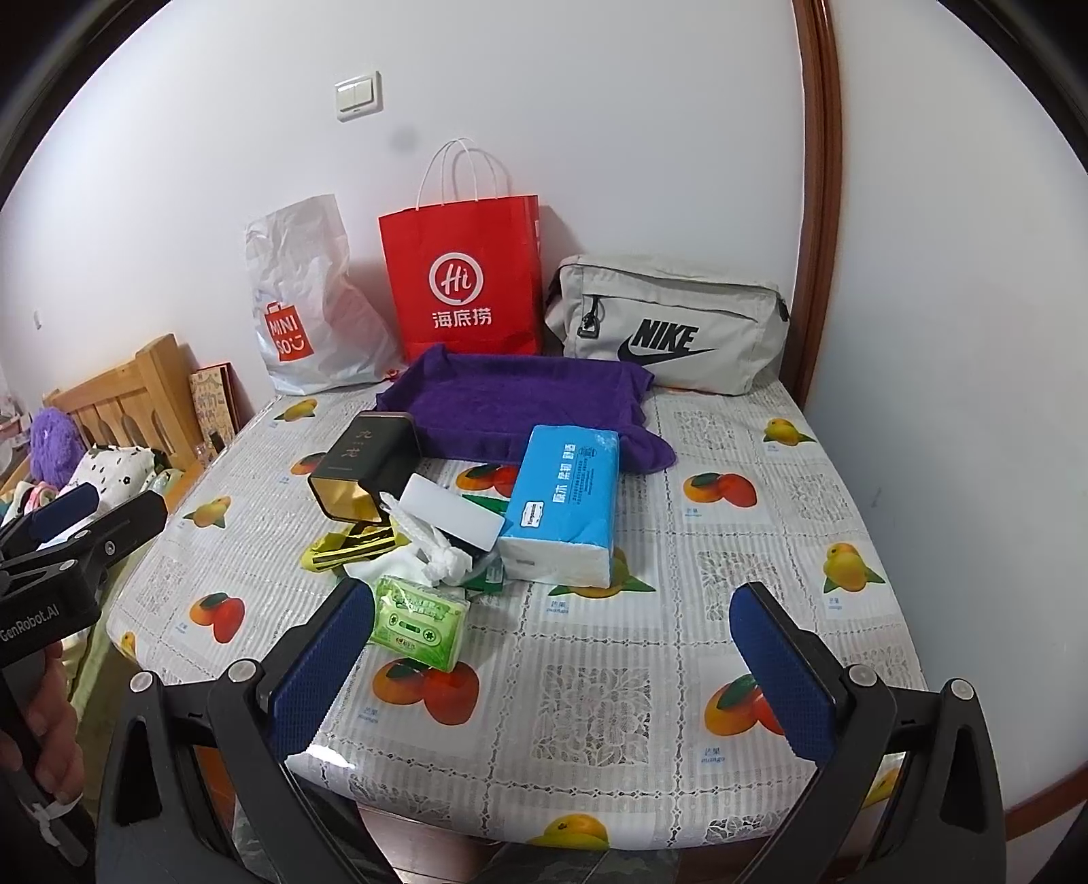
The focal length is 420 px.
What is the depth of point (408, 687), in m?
0.267
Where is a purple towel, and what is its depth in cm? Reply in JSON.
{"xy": [474, 406], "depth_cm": 56.7}
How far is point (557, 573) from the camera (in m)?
0.333
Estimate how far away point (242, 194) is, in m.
0.549
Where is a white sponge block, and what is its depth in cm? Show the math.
Pixel: (428, 502)
Edges: (404, 489), (497, 535)
Size in pixels = √((497 - 404)² + (535 - 489)²) = 104 px
Real size ≈ 7.9 cm
Distance = focal length · real size / size in pixels = 420 · 7.9 / 104 = 31.9 cm
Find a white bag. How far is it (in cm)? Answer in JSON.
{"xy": [323, 336], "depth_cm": 55.0}
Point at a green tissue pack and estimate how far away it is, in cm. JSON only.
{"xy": [417, 621], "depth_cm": 27.0}
